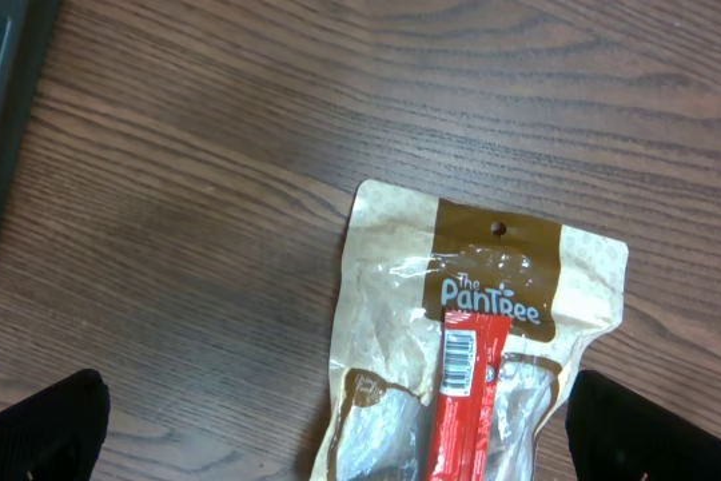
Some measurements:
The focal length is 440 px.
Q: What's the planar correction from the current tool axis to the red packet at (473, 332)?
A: right 71 millimeters / down 61 millimeters
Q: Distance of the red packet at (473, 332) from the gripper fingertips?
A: about 138 millimeters
